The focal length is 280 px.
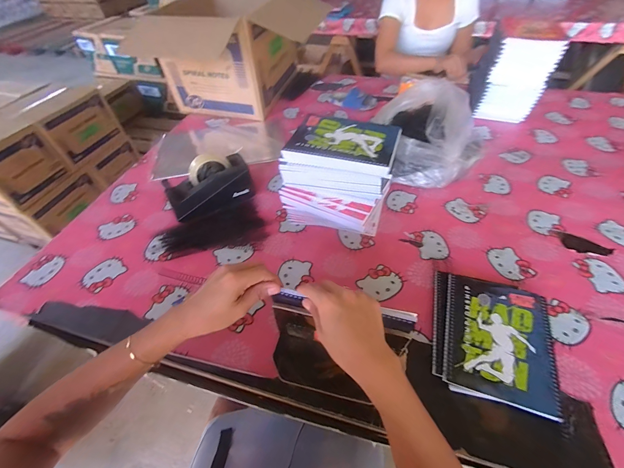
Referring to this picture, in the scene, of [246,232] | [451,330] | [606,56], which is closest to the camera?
[451,330]

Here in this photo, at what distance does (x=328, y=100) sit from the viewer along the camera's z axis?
1.062 metres

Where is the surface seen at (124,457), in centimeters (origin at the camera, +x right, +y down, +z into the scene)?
(-77.6, 92.8, 116.6)

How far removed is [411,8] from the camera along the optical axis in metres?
1.136

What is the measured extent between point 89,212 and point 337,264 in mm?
651

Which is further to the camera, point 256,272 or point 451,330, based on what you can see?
point 451,330

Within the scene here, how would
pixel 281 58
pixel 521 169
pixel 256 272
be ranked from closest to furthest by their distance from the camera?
pixel 256 272
pixel 521 169
pixel 281 58

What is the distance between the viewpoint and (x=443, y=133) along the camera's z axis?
0.636 meters

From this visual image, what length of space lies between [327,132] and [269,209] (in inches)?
9.92

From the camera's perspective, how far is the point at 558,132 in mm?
891

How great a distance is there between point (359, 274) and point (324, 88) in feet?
3.032

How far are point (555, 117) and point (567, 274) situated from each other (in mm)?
688

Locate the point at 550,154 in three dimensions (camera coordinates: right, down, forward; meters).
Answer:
(0.693, -0.232, 0.815)

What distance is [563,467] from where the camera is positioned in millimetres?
377

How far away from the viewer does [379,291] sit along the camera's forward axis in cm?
55.0

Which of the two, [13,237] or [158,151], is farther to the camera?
[13,237]

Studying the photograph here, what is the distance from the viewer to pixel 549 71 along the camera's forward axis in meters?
0.822

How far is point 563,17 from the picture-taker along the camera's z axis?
5.536 feet

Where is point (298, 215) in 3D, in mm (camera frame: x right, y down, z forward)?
(-33, -45, 672)

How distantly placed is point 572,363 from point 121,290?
32.76 inches

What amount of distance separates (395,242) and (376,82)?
2.837ft

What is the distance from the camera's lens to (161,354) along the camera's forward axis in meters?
0.352

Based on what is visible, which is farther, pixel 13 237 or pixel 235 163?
pixel 13 237
